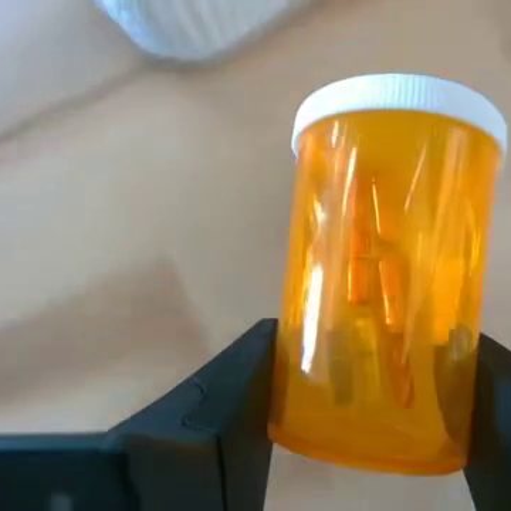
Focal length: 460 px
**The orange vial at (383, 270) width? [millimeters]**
37 millimeters

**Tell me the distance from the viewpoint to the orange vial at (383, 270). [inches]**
3.1 inches

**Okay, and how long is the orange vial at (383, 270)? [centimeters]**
6.7 centimeters

